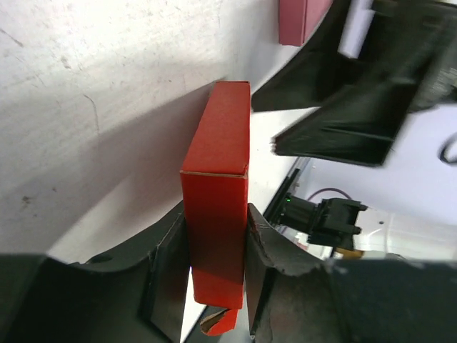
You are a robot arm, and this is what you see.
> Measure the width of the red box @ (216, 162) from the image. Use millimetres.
24
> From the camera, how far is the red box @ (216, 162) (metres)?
0.106
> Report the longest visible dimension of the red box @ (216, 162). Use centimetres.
13.6
